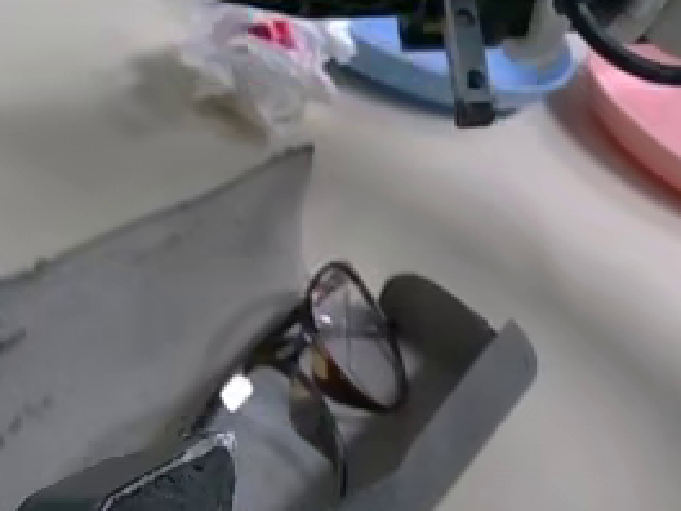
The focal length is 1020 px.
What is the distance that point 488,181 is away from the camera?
470 millimetres

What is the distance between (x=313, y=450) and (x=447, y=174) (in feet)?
0.698

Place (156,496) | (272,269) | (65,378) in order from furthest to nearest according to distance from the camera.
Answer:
(272,269) > (65,378) > (156,496)

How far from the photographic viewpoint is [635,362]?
1.278 feet

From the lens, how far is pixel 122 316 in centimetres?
28.8

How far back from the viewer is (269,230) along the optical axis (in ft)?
1.130

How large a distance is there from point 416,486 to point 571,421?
10.9cm

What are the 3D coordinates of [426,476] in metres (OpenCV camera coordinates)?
(0.022, 0.057, 0.259)

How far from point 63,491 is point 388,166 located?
14.70 inches

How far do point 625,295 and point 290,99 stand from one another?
162 millimetres

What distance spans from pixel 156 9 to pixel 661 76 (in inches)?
9.99

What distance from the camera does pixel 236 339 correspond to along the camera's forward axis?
32.0cm

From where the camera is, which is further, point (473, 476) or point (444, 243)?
point (444, 243)

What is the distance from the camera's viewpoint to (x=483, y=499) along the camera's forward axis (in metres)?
0.300

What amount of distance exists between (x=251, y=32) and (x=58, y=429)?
21.6 cm

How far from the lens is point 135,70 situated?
0.438 metres

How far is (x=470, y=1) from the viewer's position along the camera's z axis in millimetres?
325

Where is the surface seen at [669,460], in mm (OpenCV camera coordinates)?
(116, 72, 345)

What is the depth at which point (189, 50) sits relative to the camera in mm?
424

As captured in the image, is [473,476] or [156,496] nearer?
[156,496]

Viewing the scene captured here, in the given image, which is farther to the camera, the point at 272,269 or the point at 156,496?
the point at 272,269

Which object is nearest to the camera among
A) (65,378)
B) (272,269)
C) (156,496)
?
(156,496)

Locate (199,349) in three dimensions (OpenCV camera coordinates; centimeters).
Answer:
(-4.1, 2.8, 31.0)
